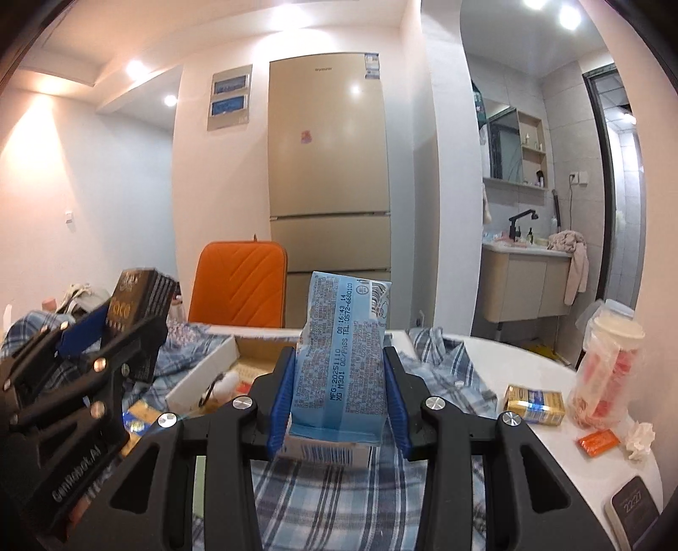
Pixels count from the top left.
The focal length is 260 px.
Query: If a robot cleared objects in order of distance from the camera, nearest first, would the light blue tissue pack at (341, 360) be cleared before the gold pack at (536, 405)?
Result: Yes.
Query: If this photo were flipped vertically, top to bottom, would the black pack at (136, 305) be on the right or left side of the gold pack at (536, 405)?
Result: Left.
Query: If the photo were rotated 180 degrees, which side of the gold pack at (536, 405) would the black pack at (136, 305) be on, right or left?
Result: Right.
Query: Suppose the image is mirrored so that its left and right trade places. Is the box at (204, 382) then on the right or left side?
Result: Right.
